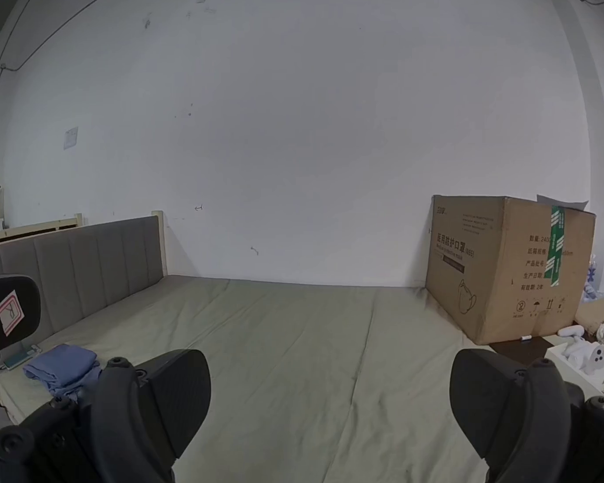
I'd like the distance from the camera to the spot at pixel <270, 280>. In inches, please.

52.5 inches.

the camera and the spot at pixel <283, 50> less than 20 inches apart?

No.

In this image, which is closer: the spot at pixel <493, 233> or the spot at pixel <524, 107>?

The spot at pixel <493, 233>.

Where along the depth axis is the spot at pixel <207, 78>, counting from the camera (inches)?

46.6 inches.

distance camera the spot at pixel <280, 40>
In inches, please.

43.4 inches.

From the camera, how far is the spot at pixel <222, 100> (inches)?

47.2 inches.

